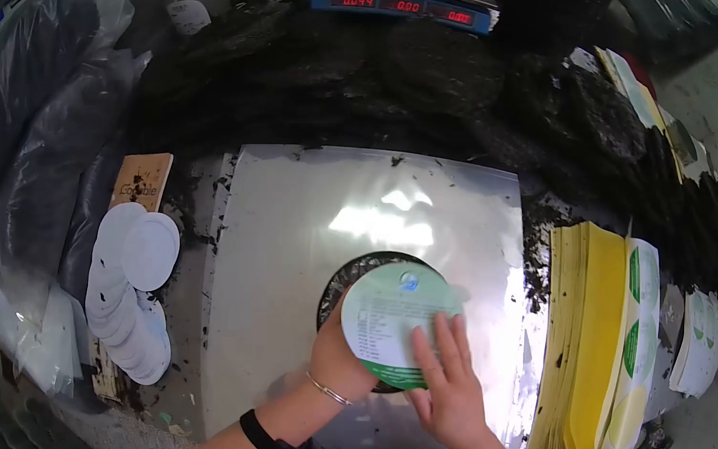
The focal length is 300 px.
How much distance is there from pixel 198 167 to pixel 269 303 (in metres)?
0.28

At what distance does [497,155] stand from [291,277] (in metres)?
0.36

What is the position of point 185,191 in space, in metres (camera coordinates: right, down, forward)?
(-0.311, -0.067, 0.465)

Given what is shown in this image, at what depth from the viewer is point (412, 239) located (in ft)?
1.46

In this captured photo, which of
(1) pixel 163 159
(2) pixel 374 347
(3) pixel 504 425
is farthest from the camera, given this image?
(1) pixel 163 159

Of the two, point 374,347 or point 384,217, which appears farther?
point 384,217

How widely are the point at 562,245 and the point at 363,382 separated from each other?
0.43 meters

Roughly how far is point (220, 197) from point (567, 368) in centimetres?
68.3

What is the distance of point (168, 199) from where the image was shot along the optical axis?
463 mm

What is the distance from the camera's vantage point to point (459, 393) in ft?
0.90

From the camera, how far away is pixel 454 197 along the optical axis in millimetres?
469

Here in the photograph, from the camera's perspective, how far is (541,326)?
42.4 centimetres

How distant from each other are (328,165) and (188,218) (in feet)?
0.84

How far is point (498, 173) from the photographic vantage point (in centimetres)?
48.0

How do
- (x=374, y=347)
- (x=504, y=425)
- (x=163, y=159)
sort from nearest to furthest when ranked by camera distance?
(x=374, y=347) → (x=504, y=425) → (x=163, y=159)

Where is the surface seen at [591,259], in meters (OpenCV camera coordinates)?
(0.441, 0.050, 0.431)

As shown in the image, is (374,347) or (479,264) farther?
(479,264)

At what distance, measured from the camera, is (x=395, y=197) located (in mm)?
456

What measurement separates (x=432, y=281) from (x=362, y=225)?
144 millimetres

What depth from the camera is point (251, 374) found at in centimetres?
37.7

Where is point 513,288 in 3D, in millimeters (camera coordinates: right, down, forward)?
(256, 99, 432)

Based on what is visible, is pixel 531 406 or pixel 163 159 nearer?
pixel 531 406

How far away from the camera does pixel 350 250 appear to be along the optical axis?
43.0cm
